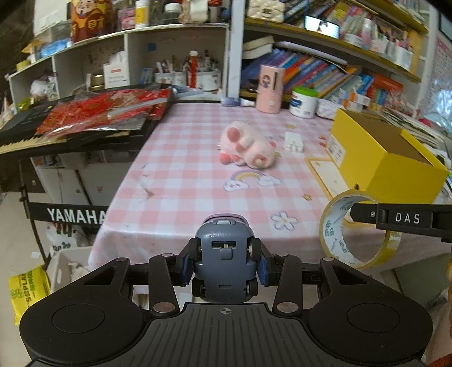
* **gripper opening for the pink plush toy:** 104 mm.
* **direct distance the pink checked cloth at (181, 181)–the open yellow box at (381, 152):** 351 mm.
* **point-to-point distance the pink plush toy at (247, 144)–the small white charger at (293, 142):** 158 mm.
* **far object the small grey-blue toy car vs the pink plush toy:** The pink plush toy.
